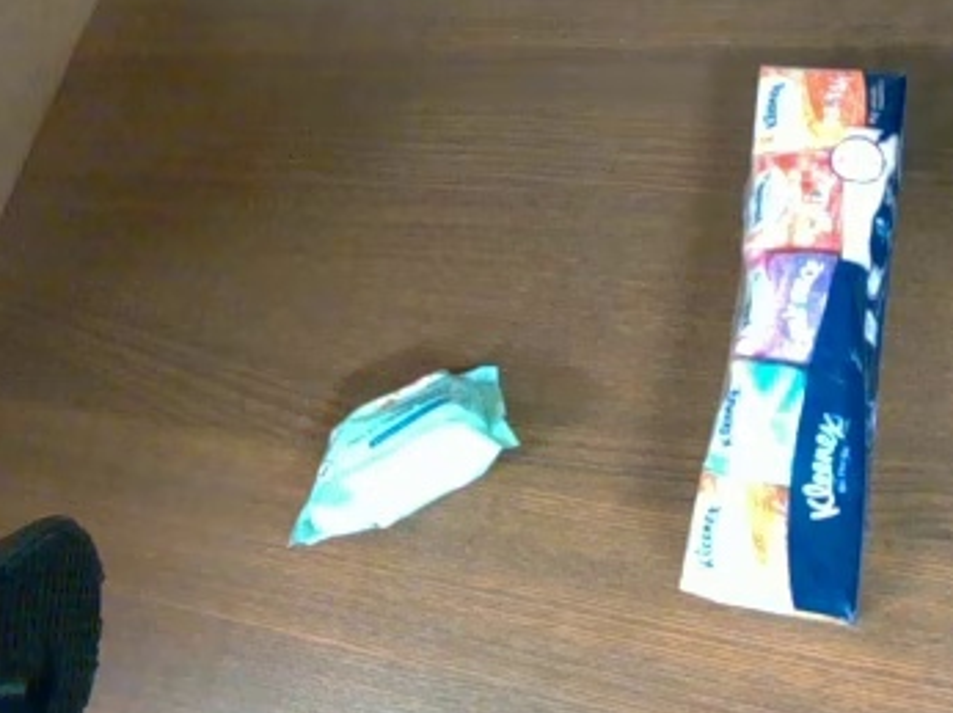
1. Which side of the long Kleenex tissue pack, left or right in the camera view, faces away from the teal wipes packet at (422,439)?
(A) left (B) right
B
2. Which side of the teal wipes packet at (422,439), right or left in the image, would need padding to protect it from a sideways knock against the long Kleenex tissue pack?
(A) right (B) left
A
